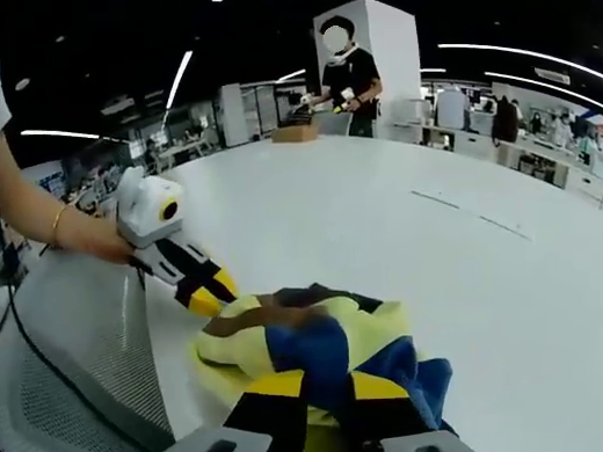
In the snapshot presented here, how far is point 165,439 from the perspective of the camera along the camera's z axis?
0.436 feet

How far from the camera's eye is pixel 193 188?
2.807 feet

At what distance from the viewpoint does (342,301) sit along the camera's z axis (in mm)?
175

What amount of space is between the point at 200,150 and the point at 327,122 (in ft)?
13.992

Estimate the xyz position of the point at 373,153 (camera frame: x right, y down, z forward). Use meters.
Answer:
(0.278, -0.291, 0.910)

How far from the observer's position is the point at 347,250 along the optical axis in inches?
13.37

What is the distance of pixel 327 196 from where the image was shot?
547 mm

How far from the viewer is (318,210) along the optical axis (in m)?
0.483

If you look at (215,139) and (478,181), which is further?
(215,139)

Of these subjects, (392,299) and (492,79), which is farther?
(492,79)

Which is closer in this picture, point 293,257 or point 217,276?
point 217,276

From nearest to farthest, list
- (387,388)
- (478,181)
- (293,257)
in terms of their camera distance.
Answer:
(387,388) → (293,257) → (478,181)

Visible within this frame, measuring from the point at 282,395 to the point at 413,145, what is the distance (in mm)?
1176

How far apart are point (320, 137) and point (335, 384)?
151.9 cm

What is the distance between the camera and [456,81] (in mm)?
4234

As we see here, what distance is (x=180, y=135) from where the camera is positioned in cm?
513.3

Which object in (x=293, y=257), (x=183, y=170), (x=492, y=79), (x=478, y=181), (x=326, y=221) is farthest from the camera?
(x=492, y=79)

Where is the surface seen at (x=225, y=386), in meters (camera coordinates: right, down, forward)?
(-0.050, 0.098, 0.125)

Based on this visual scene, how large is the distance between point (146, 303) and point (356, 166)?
674mm

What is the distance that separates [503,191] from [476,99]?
4905mm

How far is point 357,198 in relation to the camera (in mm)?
515

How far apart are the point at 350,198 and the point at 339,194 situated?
0.038 m

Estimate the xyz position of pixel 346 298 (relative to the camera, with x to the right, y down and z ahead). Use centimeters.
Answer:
(3.4, 5.6, 18.2)
